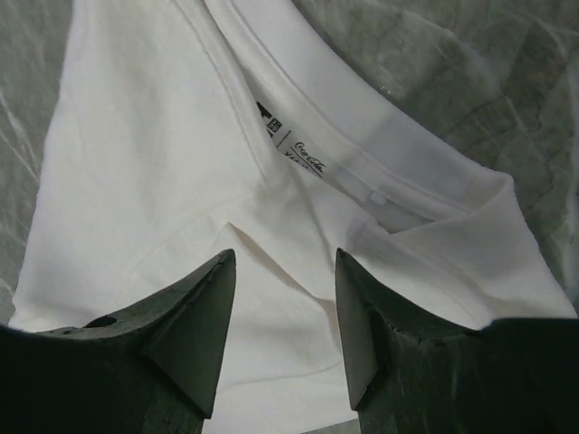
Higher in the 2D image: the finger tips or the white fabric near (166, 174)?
the white fabric near (166, 174)
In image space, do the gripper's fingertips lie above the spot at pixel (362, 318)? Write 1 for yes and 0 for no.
1
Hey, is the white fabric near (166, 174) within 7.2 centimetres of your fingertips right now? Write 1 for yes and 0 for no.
0
